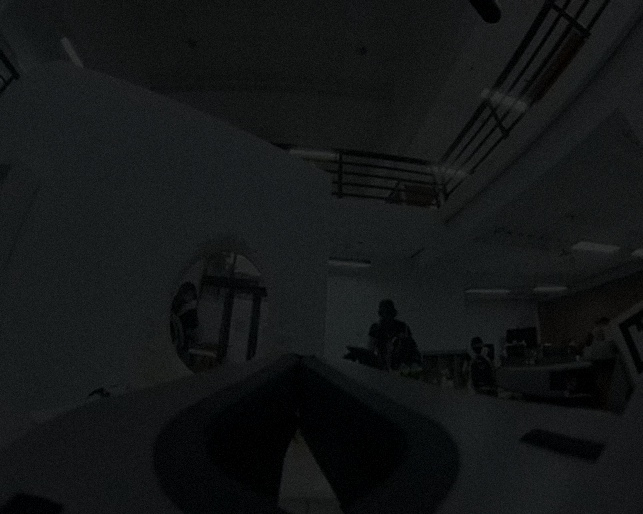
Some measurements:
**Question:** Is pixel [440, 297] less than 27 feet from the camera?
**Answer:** yes

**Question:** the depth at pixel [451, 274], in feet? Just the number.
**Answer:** 14.7

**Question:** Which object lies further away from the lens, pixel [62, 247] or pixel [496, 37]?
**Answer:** pixel [496, 37]

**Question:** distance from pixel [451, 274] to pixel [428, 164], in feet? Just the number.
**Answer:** 6.8

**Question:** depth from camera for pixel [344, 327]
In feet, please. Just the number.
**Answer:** 12.6

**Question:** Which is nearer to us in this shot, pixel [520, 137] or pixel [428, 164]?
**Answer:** pixel [520, 137]

